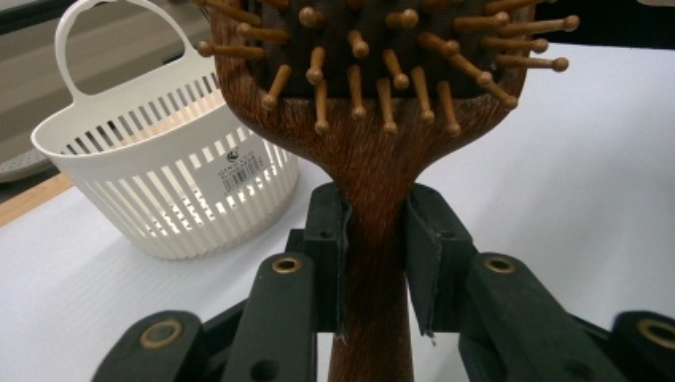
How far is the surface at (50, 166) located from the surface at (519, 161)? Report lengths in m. 1.968
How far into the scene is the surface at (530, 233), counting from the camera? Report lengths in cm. 21.8
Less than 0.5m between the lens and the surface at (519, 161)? Yes
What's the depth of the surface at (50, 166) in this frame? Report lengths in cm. 157.7
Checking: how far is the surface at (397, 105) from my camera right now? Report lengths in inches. 3.2
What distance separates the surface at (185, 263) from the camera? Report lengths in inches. 9.8
